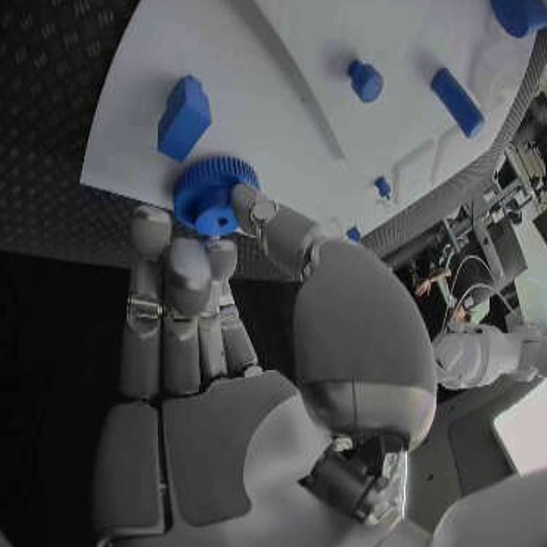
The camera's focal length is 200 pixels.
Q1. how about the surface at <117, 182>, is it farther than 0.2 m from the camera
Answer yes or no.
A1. no

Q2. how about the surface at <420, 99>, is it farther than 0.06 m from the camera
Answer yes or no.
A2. yes

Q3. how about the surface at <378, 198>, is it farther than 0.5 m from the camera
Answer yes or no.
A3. no

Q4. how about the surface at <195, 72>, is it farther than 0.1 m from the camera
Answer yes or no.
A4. no

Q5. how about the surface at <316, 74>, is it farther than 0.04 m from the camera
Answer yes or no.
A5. yes

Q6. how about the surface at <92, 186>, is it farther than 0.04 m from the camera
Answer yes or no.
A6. yes

